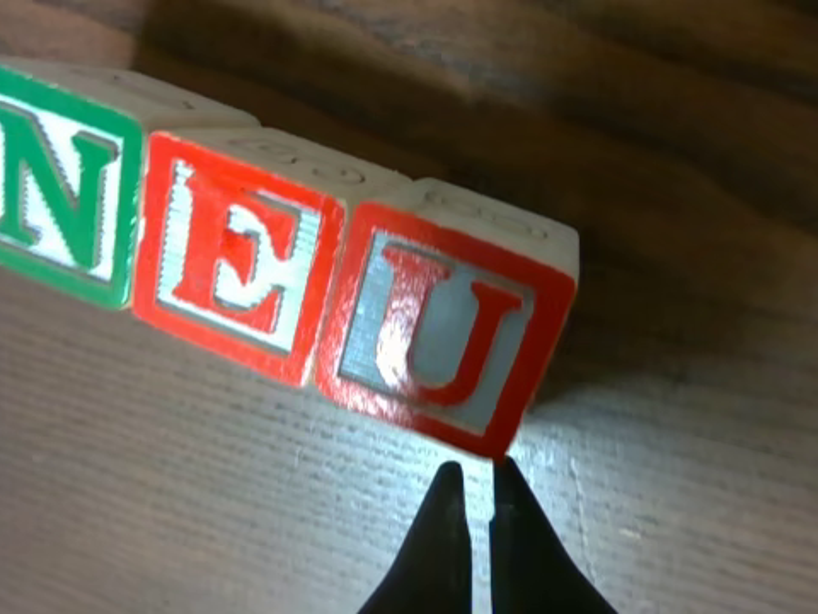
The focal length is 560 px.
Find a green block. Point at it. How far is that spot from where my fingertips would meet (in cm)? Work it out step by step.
Where the fingertips would meet: pixel (462, 507), depth ≈ 9.5 cm
Green block: pixel (50, 145), depth ≈ 7.7 cm
Ahead = object depth − fingertip depth = 7.7 − 9.5 = -1.8 cm
Right of the fingertips ≈ -5.8 cm
Down from the fingertips ≈ -5.7 cm
Total distance = √(ahead² + right² + down²) = √((-1.8)² + (-5.8)² + (-5.7)²) = 8.3 cm
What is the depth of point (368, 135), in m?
0.098
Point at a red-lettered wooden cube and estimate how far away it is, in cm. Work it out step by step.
Pixel: (459, 266)
Opposite edges: (339, 274), (552, 350)
Size in pixels = √((552 − 339)² + (350 − 274)²) = 226 px
Actual size ≈ 3.0 cm
Depth = focal length × actual size / size in pixels = 560 × 3.0 / 226 = 7.4 cm
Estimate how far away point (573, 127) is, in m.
0.091
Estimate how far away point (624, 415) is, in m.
0.104
